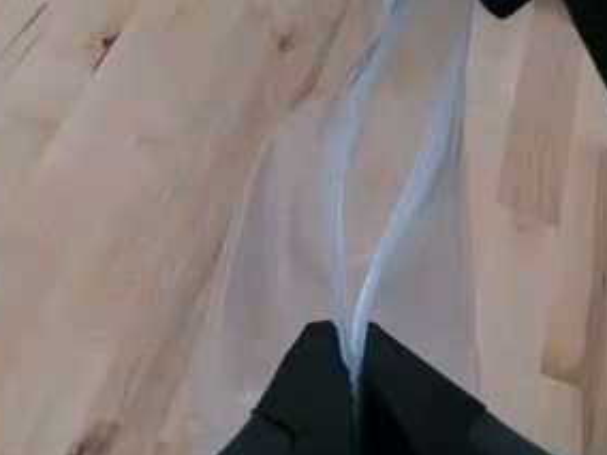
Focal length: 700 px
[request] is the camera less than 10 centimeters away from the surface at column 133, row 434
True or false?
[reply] False
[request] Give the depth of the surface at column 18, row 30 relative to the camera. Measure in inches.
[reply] 17.2 inches
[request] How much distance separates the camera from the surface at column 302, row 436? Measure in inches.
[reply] 2.7 inches
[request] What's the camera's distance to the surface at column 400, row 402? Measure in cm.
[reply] 7.6 centimeters
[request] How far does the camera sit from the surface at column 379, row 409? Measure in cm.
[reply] 7.9 centimeters
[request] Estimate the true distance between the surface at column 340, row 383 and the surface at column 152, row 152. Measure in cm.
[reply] 34.8 centimeters
